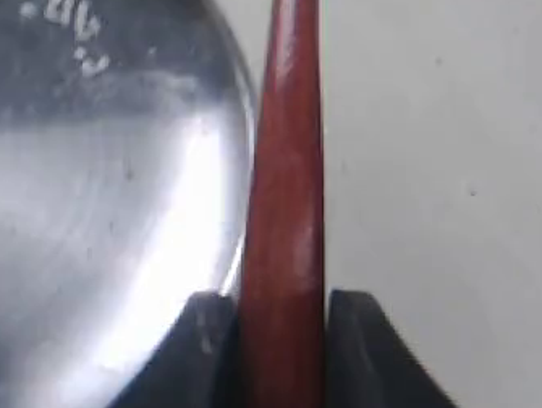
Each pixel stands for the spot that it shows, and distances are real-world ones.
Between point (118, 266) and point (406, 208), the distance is 10.4 centimetres.
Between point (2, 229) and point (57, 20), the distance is 6.5 centimetres.
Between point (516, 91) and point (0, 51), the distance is 19.4 centimetres.
